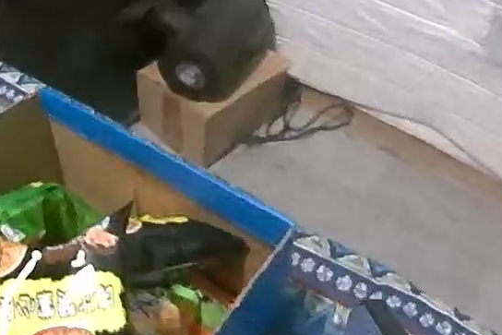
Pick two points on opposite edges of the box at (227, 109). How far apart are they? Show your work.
Actual span ≈ 26.2 cm
Opposite edges: (141, 118), (282, 104)
Span in pixels = √((282 - 141)² + (118 - 104)²) = 142 px
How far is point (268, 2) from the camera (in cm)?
100.8
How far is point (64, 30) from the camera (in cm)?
82.3
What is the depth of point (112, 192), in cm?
42.8
